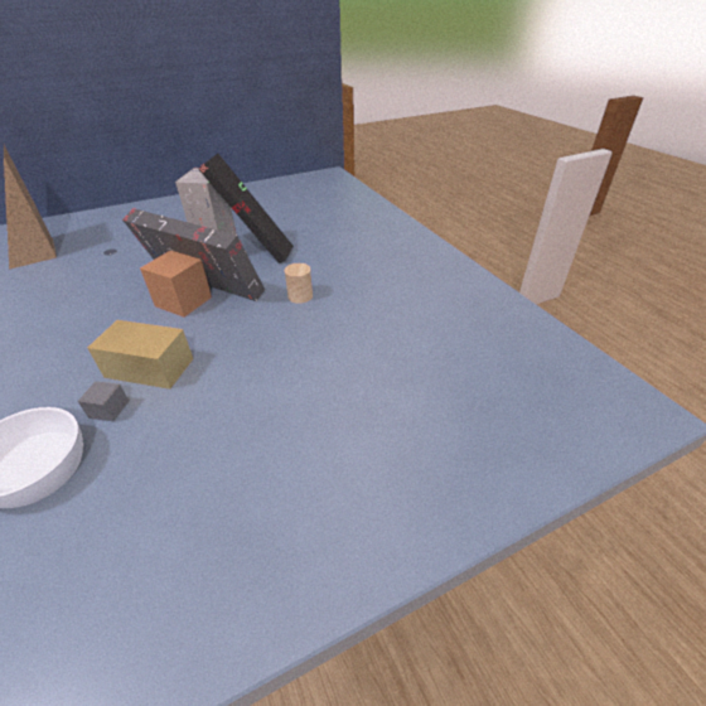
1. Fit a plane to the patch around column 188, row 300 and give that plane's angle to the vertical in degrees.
0
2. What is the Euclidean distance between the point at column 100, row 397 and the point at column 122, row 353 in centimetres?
4.8
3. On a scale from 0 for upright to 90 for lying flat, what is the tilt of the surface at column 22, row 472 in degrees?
90
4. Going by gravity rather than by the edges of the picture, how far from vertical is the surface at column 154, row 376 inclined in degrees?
0
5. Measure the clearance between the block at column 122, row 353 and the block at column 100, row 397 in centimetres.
2.5
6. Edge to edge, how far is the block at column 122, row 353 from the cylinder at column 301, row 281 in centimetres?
14.8
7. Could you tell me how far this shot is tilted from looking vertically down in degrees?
49
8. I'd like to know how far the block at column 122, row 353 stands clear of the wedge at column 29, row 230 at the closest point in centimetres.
29.8
